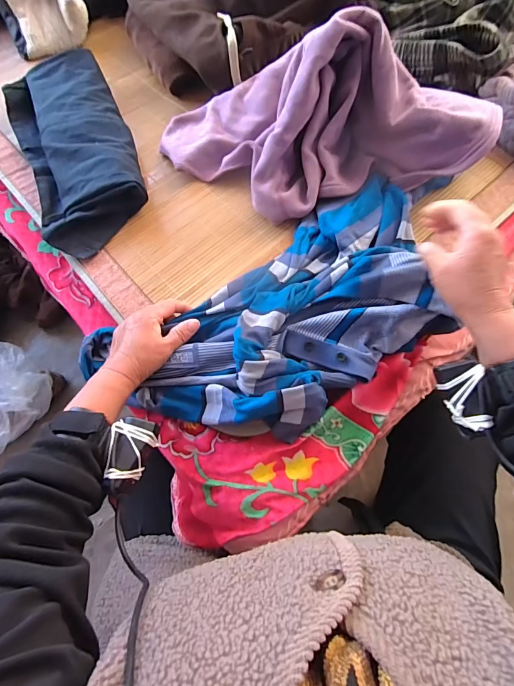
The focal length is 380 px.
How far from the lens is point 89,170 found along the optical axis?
0.56 meters

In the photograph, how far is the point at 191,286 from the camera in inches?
20.50

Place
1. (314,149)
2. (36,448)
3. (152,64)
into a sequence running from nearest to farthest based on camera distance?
(36,448), (314,149), (152,64)

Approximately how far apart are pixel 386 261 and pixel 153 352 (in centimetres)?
29.4

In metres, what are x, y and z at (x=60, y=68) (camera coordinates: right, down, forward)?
(-0.354, -0.495, 0.687)

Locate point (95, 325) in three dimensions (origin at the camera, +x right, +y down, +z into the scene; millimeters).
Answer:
(-222, -24, 525)

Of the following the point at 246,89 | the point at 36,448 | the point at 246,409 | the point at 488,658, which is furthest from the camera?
the point at 246,89

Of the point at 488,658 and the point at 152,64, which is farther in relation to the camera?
the point at 152,64

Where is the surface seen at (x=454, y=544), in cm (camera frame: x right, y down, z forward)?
(23.0, 23.5, 44.5)

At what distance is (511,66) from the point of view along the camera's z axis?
0.59 m

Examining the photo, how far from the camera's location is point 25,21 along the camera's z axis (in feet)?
2.55

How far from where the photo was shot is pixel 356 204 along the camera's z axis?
51.2 cm

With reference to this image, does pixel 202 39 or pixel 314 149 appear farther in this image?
pixel 202 39

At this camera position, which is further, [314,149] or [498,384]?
[314,149]

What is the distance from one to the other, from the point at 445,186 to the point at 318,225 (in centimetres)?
21.6

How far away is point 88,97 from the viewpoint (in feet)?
2.14

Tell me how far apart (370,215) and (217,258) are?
0.708ft

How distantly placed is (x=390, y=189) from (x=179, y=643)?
53.9 cm

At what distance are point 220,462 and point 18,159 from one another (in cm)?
63.0

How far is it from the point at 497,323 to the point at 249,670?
31.4cm

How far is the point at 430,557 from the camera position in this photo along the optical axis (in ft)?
0.94

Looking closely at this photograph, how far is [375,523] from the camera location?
47.0cm

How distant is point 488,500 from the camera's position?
479 millimetres
